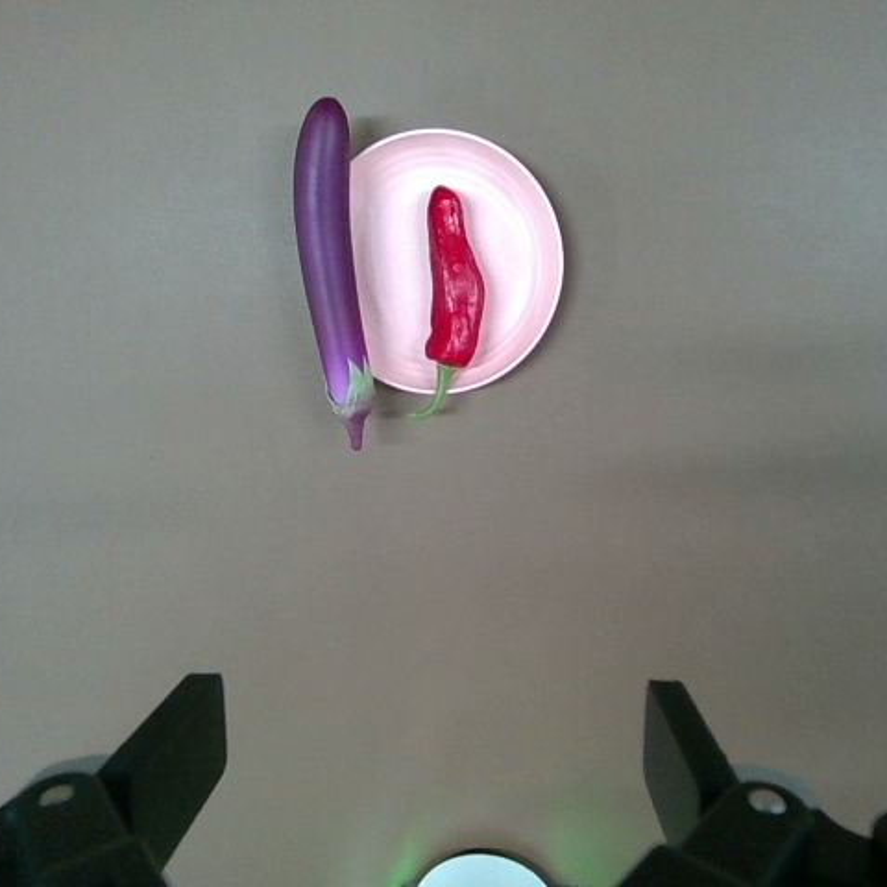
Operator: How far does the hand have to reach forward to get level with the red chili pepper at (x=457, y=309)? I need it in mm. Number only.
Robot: 398
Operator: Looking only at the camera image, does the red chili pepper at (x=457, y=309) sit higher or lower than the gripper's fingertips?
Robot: higher
